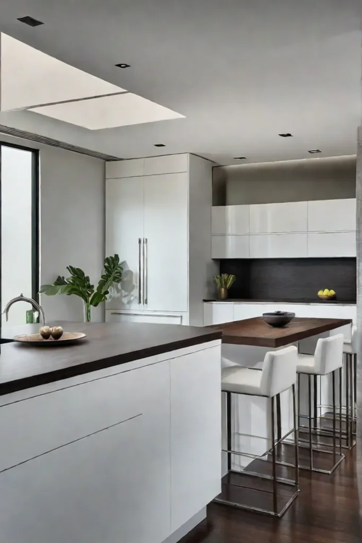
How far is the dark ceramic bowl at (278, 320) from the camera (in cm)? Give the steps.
Edges: (262, 315), (293, 318)
Actual size ~ 22.1 cm
Size in pixels = sqrt((293 - 262)**2 + (318 - 315)**2) = 31 px
Focal length ~ 560 px
Depth = focal length * actual size / size in pixels = 560 * 22.1 / 31 = 399.2 cm
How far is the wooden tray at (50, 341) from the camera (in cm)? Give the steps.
Edges: (14, 341), (86, 336)
Actual size ~ 32.4 cm
Size in pixels = sqrt((86 - 14)**2 + (341 - 336)**2) = 72 px
Depth = focal length * actual size / size in pixels = 560 * 32.4 / 72 = 252.0 cm
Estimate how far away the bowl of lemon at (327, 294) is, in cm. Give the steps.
Edges: (317, 294), (336, 295)
Actual size ~ 21.2 cm
Size in pixels = sqrt((336 - 317)**2 + (295 - 294)**2) = 19 px
Depth = focal length * actual size / size in pixels = 560 * 21.2 / 19 = 624.8 cm
